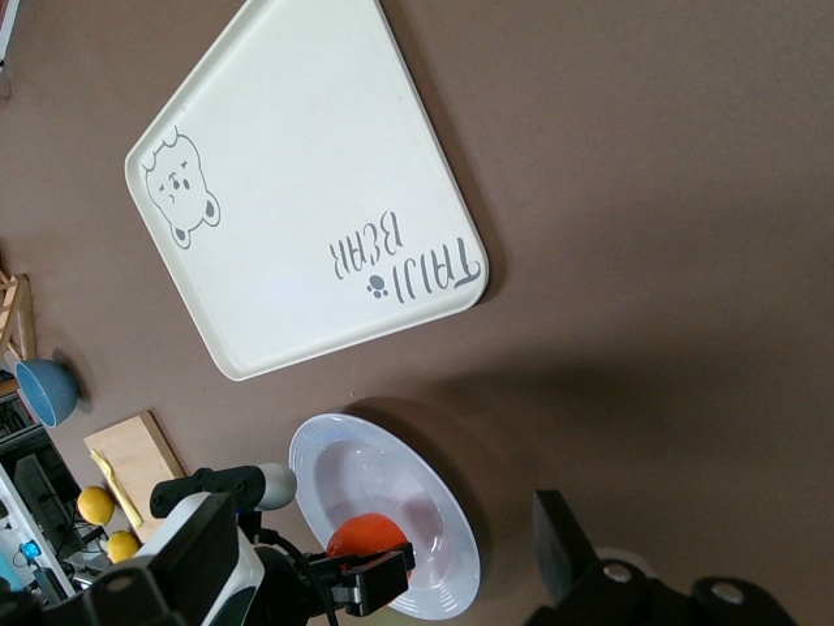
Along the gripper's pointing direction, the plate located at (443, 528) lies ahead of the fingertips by two hundred fifty-two millimetres.
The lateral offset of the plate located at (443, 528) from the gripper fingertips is thirty-three millimetres to the right.
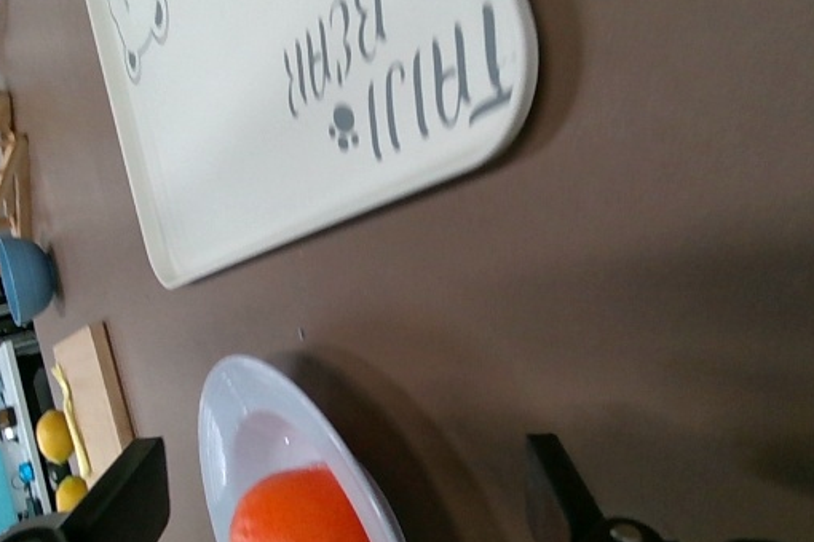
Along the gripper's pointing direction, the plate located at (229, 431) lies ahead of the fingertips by one hundred seventy-six millimetres.
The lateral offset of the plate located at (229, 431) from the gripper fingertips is seventy-eight millimetres to the left.
